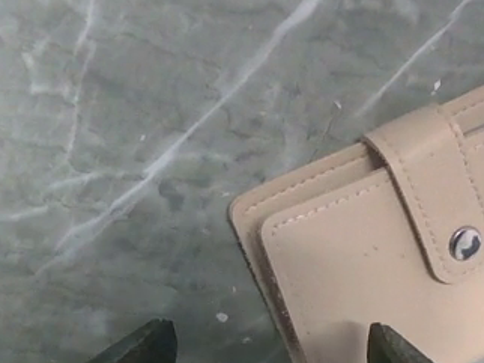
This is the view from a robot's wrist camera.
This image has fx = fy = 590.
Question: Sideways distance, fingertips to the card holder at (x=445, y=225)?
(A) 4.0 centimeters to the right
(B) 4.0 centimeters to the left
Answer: A

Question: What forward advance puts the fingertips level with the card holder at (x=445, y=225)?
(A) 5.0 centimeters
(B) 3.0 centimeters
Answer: B

